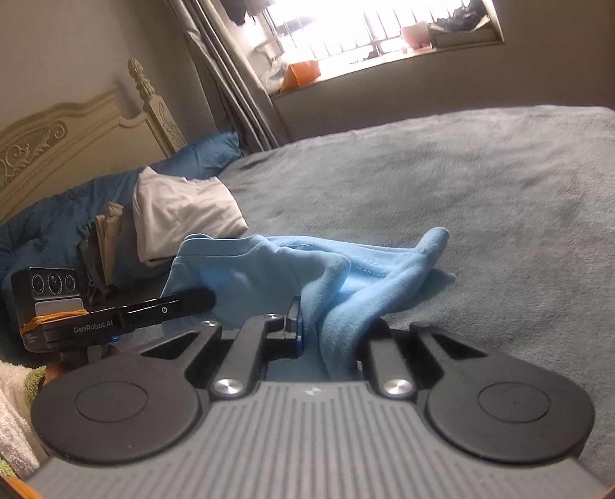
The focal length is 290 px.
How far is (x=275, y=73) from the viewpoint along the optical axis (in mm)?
1723

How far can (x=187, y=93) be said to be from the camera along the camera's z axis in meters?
1.499

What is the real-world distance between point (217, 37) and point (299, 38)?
850 millimetres

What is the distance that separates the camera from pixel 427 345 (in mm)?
72

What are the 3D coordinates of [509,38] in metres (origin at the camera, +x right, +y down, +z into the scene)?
(0.886, -0.907, 0.825)

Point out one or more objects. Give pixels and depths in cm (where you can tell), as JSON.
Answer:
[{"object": "grey blanket", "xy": [441, 172], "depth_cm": 46.8}, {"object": "folded white garment", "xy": [180, 211], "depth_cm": 59.6}, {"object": "dark blue quilt", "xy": [57, 214]}, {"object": "barred window", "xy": [368, 27]}, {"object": "carved cream headboard", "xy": [57, 141]}]

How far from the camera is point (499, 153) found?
1.438 feet

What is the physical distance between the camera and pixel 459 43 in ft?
3.408

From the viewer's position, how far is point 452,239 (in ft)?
1.110

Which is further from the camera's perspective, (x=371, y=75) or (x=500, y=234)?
(x=371, y=75)

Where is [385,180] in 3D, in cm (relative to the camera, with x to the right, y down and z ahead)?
(13.6, -11.0, 52.7)

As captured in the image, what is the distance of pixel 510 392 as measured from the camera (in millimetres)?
45

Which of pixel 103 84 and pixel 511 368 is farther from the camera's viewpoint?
pixel 103 84

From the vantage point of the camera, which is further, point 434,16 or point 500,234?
point 434,16

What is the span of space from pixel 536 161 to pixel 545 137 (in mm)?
111

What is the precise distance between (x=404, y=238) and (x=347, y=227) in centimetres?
10.5

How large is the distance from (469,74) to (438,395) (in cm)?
146.3

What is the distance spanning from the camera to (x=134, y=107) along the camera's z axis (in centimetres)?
127.1
